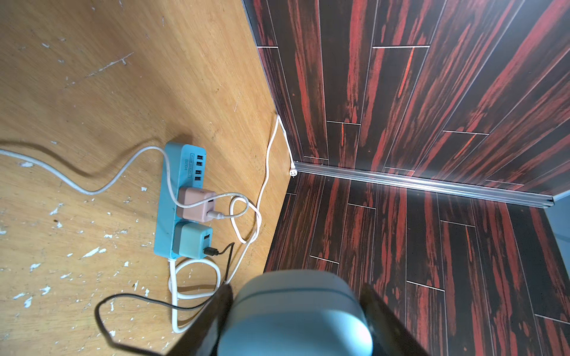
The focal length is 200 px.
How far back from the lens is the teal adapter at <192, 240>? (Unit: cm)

27.3 cm

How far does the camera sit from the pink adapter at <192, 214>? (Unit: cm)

27.2 cm

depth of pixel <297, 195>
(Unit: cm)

89.3 cm

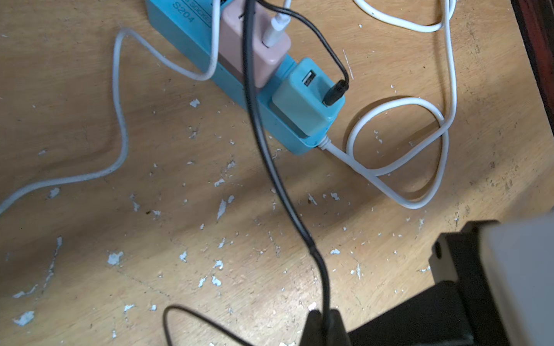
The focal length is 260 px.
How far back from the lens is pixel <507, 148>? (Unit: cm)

35.1 cm

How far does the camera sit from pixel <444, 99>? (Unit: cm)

31.2 cm

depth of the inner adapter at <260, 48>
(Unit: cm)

15.9 cm

